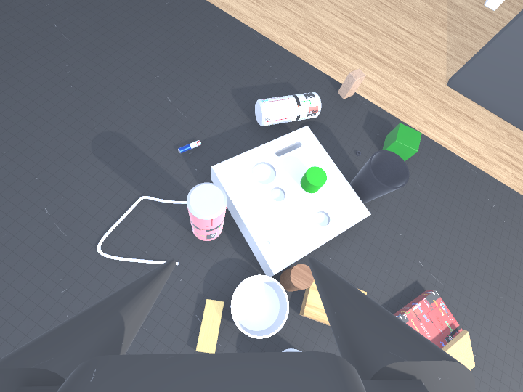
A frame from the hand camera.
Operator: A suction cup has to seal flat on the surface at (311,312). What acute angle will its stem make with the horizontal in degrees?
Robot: 90
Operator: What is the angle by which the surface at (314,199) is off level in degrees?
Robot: 0
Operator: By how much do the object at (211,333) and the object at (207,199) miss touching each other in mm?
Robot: 93
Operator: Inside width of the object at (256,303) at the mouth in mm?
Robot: 83
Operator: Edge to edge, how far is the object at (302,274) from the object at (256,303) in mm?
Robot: 8
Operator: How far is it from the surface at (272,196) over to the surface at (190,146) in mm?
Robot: 189
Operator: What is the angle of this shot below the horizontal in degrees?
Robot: 66
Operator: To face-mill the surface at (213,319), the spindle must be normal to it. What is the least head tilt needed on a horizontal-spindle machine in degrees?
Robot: 90
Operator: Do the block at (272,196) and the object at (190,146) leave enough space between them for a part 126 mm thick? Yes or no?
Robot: No
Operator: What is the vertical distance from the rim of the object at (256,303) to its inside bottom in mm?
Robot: 29
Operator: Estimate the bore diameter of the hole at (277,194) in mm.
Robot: 26
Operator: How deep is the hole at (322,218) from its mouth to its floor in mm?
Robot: 7
